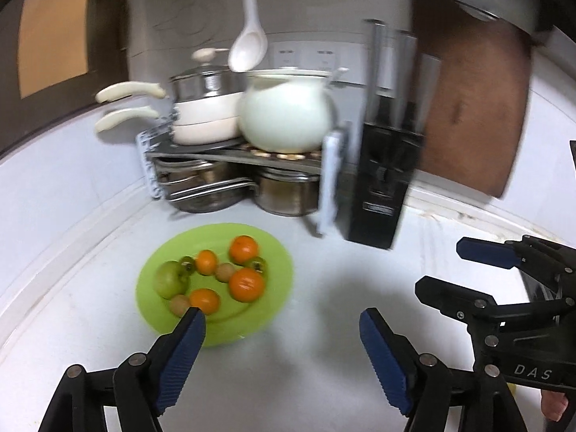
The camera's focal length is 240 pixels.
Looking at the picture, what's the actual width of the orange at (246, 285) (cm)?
4.4
